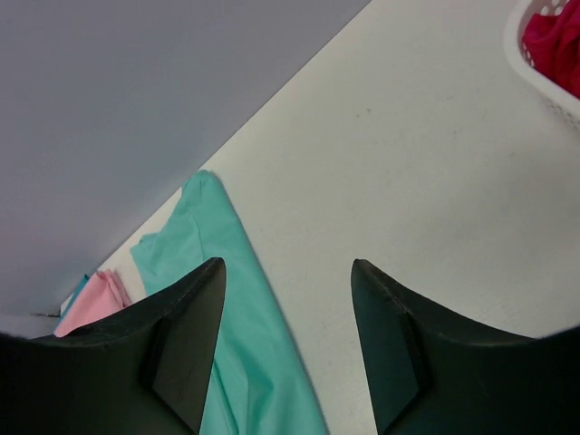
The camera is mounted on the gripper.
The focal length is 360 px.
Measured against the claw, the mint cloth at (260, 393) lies left.
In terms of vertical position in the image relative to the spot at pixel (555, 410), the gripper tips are further up.
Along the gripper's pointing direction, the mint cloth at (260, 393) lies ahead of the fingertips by 33mm.
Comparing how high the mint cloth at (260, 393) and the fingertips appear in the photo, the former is lower.
